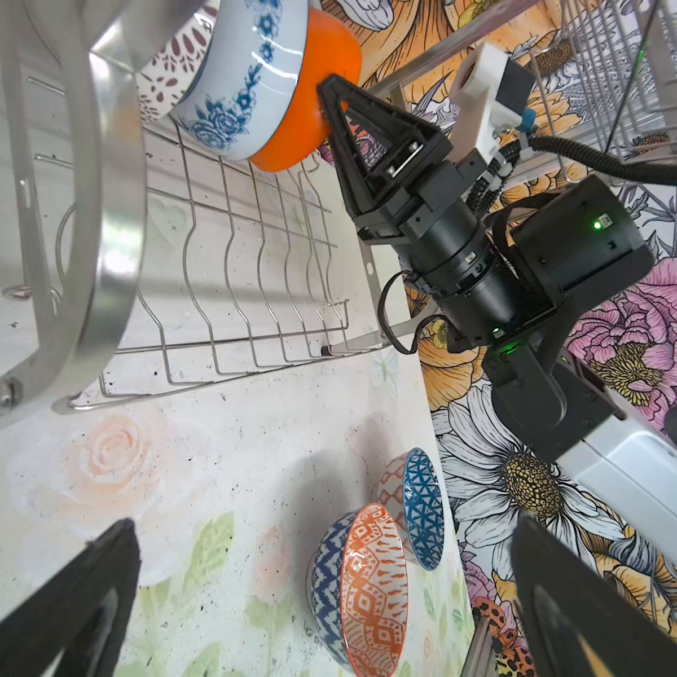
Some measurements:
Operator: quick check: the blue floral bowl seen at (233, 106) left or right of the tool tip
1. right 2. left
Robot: 2. left
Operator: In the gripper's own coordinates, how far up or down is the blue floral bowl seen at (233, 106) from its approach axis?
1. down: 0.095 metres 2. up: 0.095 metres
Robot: 2. up: 0.095 metres
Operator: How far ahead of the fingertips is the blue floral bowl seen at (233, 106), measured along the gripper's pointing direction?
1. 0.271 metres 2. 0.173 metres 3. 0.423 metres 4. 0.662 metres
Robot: 2. 0.173 metres
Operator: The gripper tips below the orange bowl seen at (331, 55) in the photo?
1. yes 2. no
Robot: 1. yes
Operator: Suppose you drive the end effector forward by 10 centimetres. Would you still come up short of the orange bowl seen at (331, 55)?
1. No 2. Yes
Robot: 2. Yes
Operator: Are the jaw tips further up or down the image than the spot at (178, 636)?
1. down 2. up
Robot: 2. up
